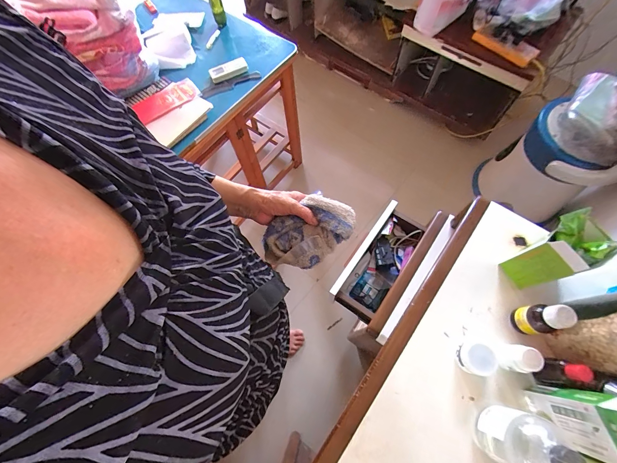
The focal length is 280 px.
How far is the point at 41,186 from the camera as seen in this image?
16.0 centimetres

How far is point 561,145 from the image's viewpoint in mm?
1014

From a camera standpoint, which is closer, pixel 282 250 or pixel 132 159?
pixel 132 159

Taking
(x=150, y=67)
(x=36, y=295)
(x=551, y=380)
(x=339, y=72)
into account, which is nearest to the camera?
(x=36, y=295)

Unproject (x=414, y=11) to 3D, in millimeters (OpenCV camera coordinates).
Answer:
(457, -951, 1225)

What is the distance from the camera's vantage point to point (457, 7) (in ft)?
3.703

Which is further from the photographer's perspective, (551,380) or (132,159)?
(551,380)

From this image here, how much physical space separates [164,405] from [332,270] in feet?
3.853

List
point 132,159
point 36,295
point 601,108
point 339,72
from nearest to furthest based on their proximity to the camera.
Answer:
point 36,295
point 132,159
point 601,108
point 339,72

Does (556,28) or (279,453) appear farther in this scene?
(556,28)

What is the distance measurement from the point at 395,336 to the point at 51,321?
514 millimetres

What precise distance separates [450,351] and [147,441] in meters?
0.498

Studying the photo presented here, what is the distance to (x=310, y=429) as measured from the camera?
3.546 ft

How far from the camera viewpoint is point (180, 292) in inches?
8.58

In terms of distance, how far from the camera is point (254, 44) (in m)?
0.995

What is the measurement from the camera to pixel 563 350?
0.464m

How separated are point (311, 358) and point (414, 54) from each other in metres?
1.611

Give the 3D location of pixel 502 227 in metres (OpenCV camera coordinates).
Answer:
(0.409, -0.009, 0.598)

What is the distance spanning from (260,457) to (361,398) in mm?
792

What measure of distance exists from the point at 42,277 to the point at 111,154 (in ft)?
0.347

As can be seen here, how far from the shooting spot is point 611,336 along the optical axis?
0.384 meters

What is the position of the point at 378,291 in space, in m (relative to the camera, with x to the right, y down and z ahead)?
(0.194, 0.167, 0.787)

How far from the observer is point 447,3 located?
1140 mm
